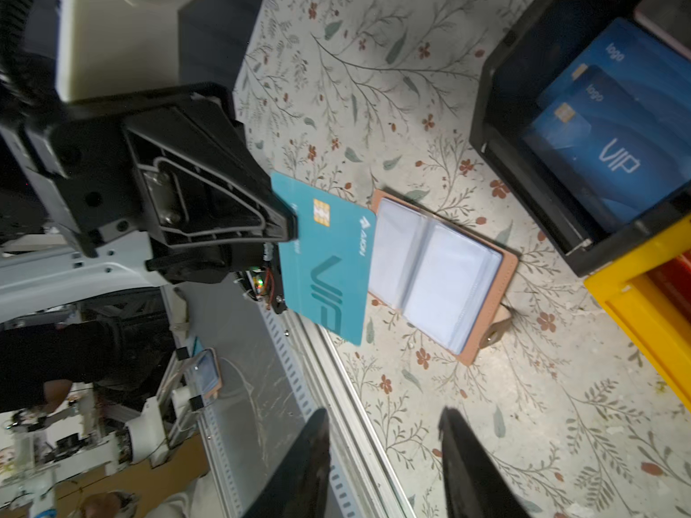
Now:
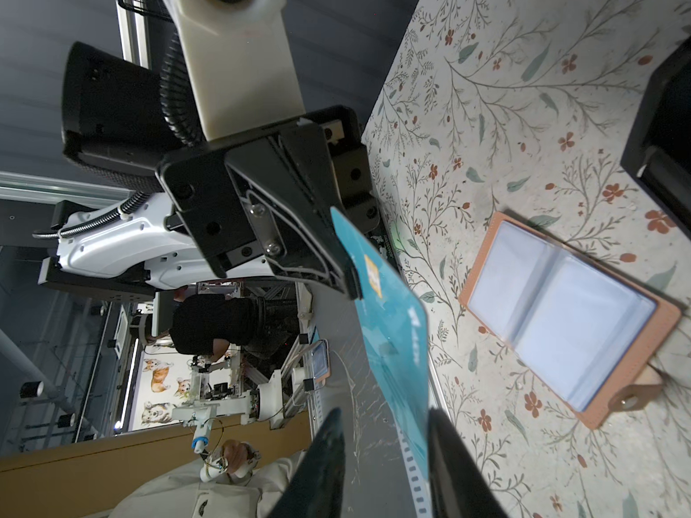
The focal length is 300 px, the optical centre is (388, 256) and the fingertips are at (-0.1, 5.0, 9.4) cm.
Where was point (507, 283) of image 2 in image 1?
[392, 255]
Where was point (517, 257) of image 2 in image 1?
[398, 230]
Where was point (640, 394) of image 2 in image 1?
[499, 329]
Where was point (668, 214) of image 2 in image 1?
[504, 182]
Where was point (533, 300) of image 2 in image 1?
[414, 267]
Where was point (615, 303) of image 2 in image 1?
[474, 259]
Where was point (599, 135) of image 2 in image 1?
[452, 116]
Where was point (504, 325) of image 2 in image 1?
[393, 294]
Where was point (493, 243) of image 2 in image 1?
[376, 219]
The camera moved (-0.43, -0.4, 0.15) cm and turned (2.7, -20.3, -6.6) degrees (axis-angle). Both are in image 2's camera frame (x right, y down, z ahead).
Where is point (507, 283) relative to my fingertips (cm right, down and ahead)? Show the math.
Match in image 1: (392, 255)
Lens distortion: small
Without the rotation = (392, 255) rotated by (-2.7, 20.3, 6.6) degrees = (503, 277)
Parallax in y = 277 - 283 = -6 px, too small to triangulate
Depth ~ 28.3 cm
Right of the camera = (x - centre x) * depth / focal length = (507 - 388) * 28.3 / 300 = 11.2 cm
Down from the camera = (y - centre y) * depth / focal length = (283 - 256) * 28.3 / 300 = 2.5 cm
From the fingertips = (right, down, depth) - fingertips = (11.2, 2.5, 28.3) - (-0.1, 5.0, 9.4) = (11.3, -2.5, 18.9) cm
Is that point where the fingertips would close? no
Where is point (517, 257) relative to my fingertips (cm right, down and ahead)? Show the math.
Match in image 1: (398, 230)
Lens distortion: small
Without the rotation = (398, 230) rotated by (-2.7, 20.3, 6.6) degrees = (512, 251)
Parallax in y = 251 - 257 = -6 px, too small to triangulate
Depth ~ 27.6 cm
Right of the camera = (x - centre x) * depth / focal length = (517 - 388) * 27.6 / 300 = 11.9 cm
Down from the camera = (y - centre y) * depth / focal length = (257 - 256) * 27.6 / 300 = 0.1 cm
From the fingertips = (right, down, depth) - fingertips = (11.9, 0.1, 27.6) - (-0.1, 5.0, 9.4) = (12.0, -4.9, 18.2) cm
Is that point where the fingertips would close? no
